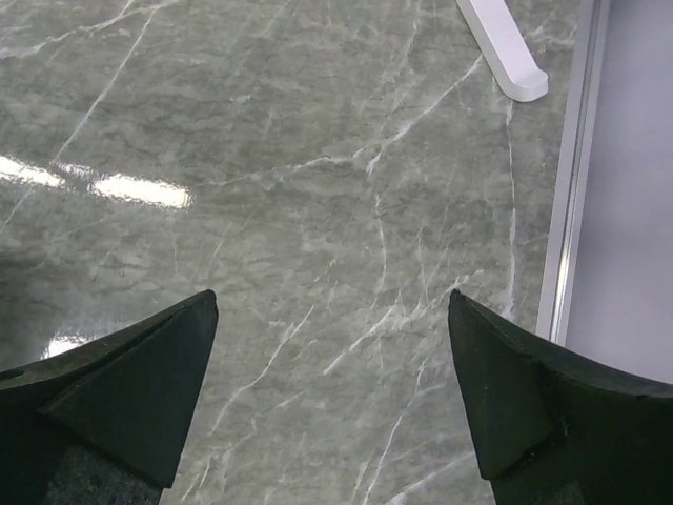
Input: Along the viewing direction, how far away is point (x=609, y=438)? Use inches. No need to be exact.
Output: 2 in from the camera.
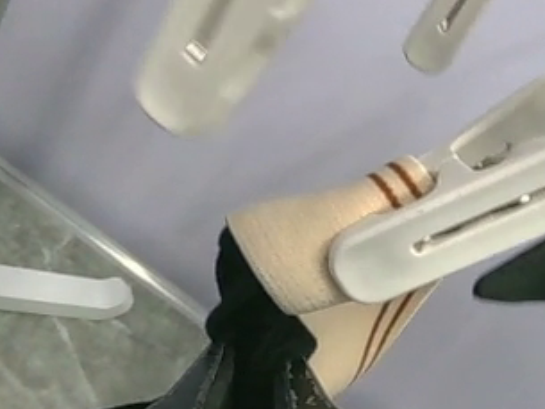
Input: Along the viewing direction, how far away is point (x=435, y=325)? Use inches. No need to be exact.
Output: 26 in from the camera.
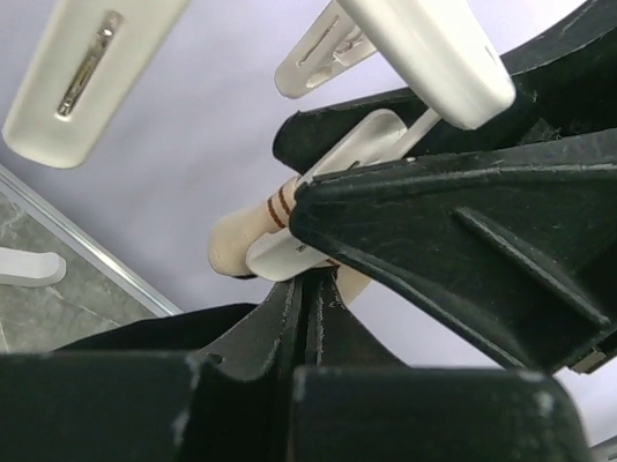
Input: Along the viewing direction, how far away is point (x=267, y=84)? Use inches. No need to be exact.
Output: 18 in from the camera.
